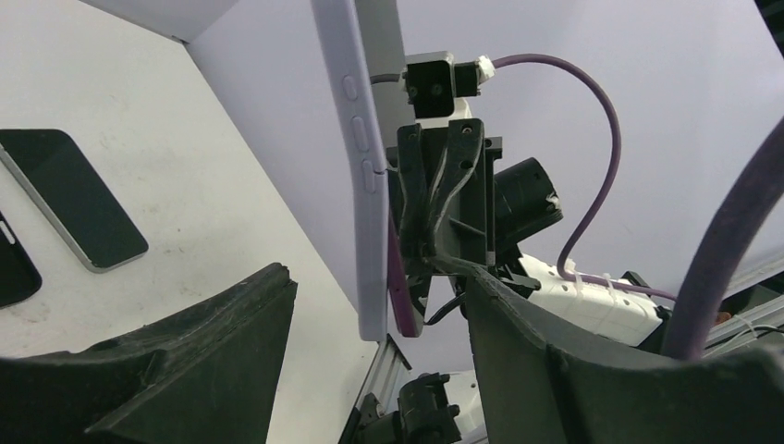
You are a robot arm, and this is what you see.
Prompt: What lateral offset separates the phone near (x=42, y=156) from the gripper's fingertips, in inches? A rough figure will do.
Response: Best guess: 12 inches to the left.

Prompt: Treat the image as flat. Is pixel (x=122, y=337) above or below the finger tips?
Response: In the image, pixel (x=122, y=337) is below the finger tips.

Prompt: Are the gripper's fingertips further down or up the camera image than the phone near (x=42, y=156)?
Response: The gripper's fingertips are further down in the camera image.

